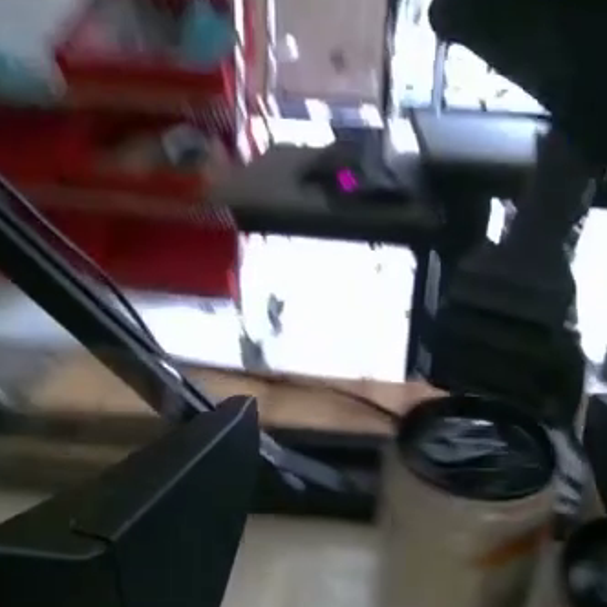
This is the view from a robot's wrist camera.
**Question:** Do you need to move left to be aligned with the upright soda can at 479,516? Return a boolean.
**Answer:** False

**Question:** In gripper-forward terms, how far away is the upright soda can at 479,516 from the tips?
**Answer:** 45 millimeters.

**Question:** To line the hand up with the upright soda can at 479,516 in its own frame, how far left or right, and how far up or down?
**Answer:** 21 millimeters right; 59 millimeters down.

